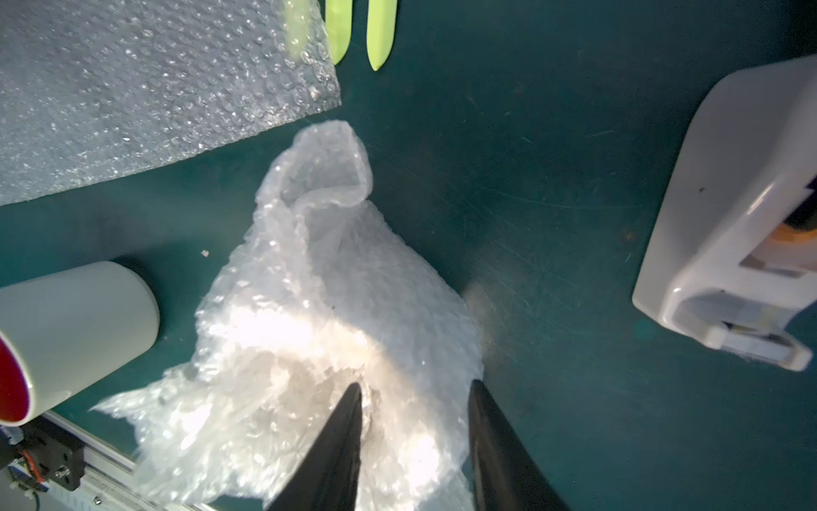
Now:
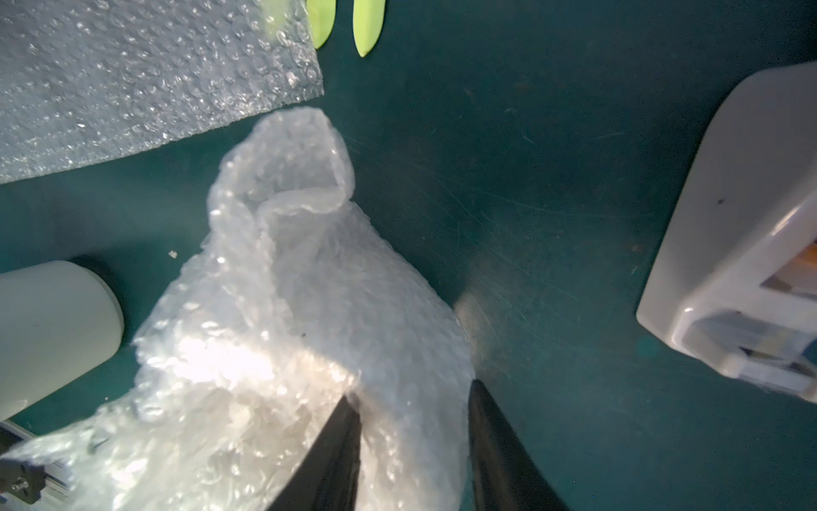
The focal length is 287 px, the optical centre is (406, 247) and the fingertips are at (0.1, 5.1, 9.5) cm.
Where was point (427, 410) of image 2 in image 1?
[439, 370]
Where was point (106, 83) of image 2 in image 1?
[149, 101]
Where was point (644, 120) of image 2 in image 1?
[631, 119]
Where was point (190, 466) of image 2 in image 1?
[239, 420]
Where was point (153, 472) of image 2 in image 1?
[213, 419]
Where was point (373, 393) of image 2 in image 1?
[393, 353]
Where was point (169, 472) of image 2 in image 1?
[224, 422]
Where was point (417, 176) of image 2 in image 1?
[425, 176]
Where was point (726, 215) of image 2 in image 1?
[707, 201]
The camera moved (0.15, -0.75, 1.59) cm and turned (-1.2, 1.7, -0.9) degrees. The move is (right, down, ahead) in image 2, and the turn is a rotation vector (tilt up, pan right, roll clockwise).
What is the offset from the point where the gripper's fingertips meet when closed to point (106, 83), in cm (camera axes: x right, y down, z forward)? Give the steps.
Match in image 1: (149, 101)
Lens distortion: small
Without the rotation = (149, 101) rotated by (1.2, -1.7, 0.9) degrees = (133, 85)
Disparity in x = 133 − 106 = 27 px
Pixels from centre = 133 − 406 = -273 px
Depth = (focal length × move right − pixels from centre × move ahead) ÷ disparity = (287 × 0.15 − (-273) × 1.59) ÷ 27 = (43.05 − (-434.07)) ÷ 27 = 477.12 ÷ 27 = 17.7 cm
Right of the camera ≈ -18.7 cm
Down from the camera ≈ -9.4 cm
From the fingertips = (right, down, depth) − fingertips = (-18.7, -9.4, 17.7) − (0.1, 5.1, 9.5) = (-18.8, -14.5, 8.2) cm
Between the fingers? no
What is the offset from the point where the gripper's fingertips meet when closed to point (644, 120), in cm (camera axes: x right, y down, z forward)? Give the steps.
Match in image 1: (631, 119)
Lens distortion: small
Without the rotation = (631, 119) rotated by (1.2, -1.7, 0.9) degrees = (622, 118)
Disparity in x = 622 − 644 = -22 px
Pixels from centre = 622 − 406 = 216 px
Depth = (focal length × move right − pixels from centre × move ahead) ÷ disparity = (287 × 0.15 − 216 × 1.59) ÷ (-22) = (43.05 − 343.44) ÷ (-22) = -300.39 ÷ (-22) = 13.7 cm
Right of the camera ≈ 11.4 cm
Down from the camera ≈ -5.6 cm
From the fingertips = (right, down, depth) − fingertips = (11.4, -5.6, 13.7) − (0.1, 5.1, 9.5) = (11.3, -10.7, 4.2) cm
Between the fingers? no
